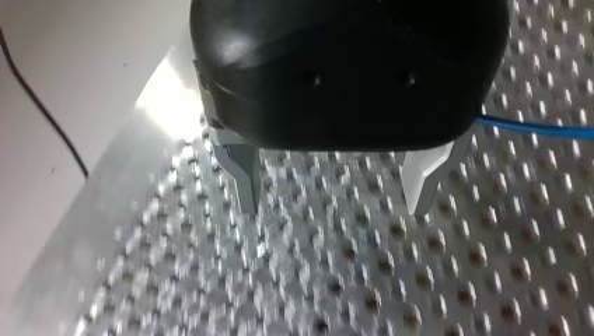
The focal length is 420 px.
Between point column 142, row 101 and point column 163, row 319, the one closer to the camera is point column 163, row 319.
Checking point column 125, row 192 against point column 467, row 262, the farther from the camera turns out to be point column 125, row 192.
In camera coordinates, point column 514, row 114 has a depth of 24.0 centimeters.
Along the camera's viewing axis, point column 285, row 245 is 24.1 centimeters out.
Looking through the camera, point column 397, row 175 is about 24.2 centimeters away.
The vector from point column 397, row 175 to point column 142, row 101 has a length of 19.8 centimeters.
